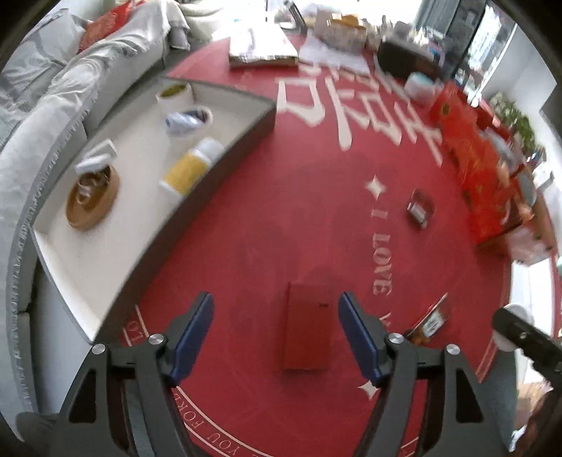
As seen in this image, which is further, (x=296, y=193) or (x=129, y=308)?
(x=296, y=193)

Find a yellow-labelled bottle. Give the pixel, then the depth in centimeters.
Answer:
[190, 165], 15.6 centimeters

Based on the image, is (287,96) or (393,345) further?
(287,96)

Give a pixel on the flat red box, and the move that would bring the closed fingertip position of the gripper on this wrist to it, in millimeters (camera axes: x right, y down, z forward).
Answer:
(308, 327), offset (24, 29, 17)

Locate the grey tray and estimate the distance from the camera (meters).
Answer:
(225, 165), 0.176 meters

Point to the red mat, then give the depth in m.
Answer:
[274,218], 0.183 m

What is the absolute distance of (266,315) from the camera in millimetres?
156

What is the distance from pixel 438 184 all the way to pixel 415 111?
0.559ft

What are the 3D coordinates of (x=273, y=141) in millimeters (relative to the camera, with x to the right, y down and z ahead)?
(-2, -106, 215)

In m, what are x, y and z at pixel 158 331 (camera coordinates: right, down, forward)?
(-0.095, 0.074, 0.144)

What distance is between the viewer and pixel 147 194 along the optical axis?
0.595ft

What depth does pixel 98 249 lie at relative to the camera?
0.523 ft

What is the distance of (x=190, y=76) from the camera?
27.1 cm

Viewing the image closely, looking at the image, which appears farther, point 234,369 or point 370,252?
point 370,252

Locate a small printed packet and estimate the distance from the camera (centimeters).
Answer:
(432,318), 14.8 centimeters

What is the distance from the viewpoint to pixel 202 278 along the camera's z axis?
0.531 ft

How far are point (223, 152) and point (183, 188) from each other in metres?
0.043

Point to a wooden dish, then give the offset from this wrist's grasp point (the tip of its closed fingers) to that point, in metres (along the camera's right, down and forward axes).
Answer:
[92,199], offset (-0.192, -0.077, 0.032)

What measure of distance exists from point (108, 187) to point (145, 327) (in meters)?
0.141

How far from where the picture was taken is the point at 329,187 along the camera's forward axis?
0.198m

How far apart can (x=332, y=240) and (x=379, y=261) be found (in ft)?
0.156

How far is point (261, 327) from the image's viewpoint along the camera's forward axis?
153 mm

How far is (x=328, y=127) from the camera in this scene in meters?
0.230
